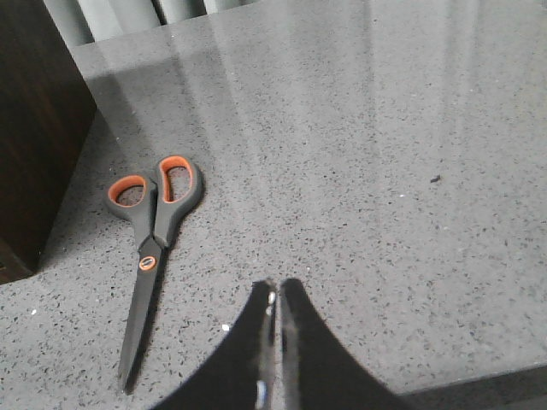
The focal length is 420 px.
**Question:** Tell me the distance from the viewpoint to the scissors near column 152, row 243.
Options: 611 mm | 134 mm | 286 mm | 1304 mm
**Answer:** 286 mm

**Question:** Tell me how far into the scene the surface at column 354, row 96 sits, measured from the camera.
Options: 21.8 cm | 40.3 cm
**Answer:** 40.3 cm

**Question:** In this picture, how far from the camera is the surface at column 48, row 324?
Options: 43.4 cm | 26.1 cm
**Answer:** 26.1 cm

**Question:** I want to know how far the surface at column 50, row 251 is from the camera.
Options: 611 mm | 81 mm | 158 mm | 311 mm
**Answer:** 311 mm

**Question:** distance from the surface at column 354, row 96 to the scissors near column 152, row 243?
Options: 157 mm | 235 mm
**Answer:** 235 mm

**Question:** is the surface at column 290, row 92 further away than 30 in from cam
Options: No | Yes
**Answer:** No

